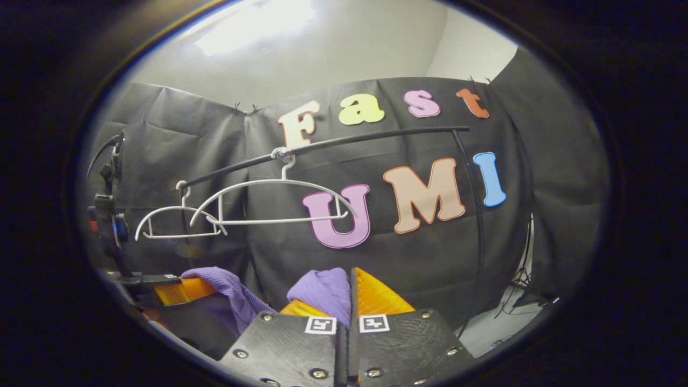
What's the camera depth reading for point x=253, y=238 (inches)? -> 29.4 inches
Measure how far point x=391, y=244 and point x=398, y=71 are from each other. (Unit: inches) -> 50.0 inches
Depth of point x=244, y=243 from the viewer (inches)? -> 27.7 inches
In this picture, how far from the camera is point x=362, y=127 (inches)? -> 30.6 inches
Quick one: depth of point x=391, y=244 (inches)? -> 27.0 inches
